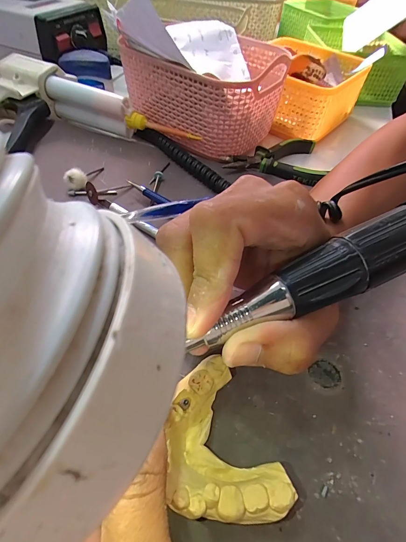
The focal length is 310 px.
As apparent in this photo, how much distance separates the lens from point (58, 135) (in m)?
0.341

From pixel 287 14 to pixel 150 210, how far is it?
58.8cm

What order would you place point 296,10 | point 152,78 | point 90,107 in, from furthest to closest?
point 296,10
point 90,107
point 152,78

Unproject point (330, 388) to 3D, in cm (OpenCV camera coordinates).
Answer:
(7.5, 6.9, 18.0)

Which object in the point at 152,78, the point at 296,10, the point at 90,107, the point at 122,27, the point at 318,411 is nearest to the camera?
the point at 318,411

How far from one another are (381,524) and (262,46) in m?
0.398

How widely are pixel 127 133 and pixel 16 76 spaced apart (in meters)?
0.126

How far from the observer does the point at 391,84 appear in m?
0.430

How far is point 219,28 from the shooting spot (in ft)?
1.097

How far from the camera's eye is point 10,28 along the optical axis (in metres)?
0.373

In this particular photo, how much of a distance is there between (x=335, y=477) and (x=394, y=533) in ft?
0.098

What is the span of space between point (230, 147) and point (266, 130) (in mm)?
60

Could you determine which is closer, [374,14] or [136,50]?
[136,50]

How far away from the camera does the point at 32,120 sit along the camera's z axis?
0.317 metres

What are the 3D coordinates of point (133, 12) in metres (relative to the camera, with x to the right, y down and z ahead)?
(-0.056, -0.208, 0.248)

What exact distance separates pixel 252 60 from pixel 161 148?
14.1 cm

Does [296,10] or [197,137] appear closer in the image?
[197,137]

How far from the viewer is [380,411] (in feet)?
0.569

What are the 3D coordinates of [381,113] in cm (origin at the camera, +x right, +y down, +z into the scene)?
(25.8, -22.8, 44.5)

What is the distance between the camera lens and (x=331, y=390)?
18.0 centimetres

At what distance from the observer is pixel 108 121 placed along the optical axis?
1.091ft

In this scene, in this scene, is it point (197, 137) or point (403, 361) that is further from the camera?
point (197, 137)

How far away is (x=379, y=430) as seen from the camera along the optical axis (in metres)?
0.167
